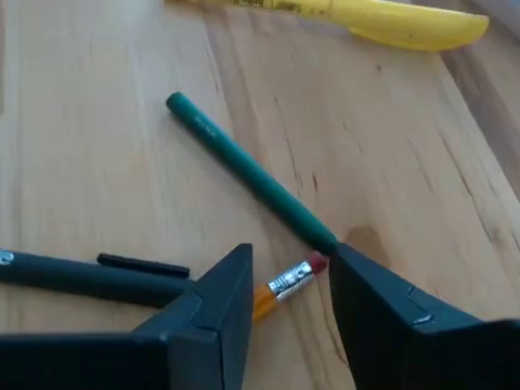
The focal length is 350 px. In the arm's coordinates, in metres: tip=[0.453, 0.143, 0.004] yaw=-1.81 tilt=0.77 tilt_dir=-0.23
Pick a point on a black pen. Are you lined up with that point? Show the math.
Black pen: pixel (46, 271)
Going straight down, the gripper lands at: (289, 261)
Error right in the image ~ -0.074 m
Error up in the image ~ -0.006 m
Image right, in the arm's axes = (cos(yaw), sin(yaw)) = (cos(-1.81), sin(-1.81)) = (-0.237, -0.972)
Image up, in the arm's axes = (-sin(yaw), cos(yaw)) = (0.972, -0.237)
Move = error right * image right + error up * image up = -0.074 * (-0.237, -0.972) + (-0.006) * (0.972, -0.237) = (0.012, 0.073) m
New position = tip + move = (0.453, 0.143) + (0.012, 0.073) = (0.465, 0.216) m
Distance to move = sqrt(0.012**2 + 0.073**2) = 0.074 m
Lined up (within 0.02 m)? 0.074 >= 0.02, so no
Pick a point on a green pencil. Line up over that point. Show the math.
Green pencil: pixel (251, 184)
Going straight down, the gripper lands at: (289, 261)
Error right in the image ~ -0.012 m
Error up in the image ~ 0.026 m
Image right, in the arm's axes = (cos(yaw), sin(yaw)) = (cos(-1.81), sin(-1.81)) = (-0.237, -0.972)
Image up, in the arm's axes = (-sin(yaw), cos(yaw)) = (0.972, -0.237)
Move = error right * image right + error up * image up = -0.012 * (-0.237, -0.972) + 0.026 * (0.972, -0.237) = (0.028, 0.006) m
New position = tip + move = (0.453, 0.143) + (0.028, 0.006) = (0.481, 0.149) m
Distance to move = sqrt(0.028**2 + 0.006**2) = 0.029 m
Already lined up (within 0.02 m)? 0.029 >= 0.02, so no
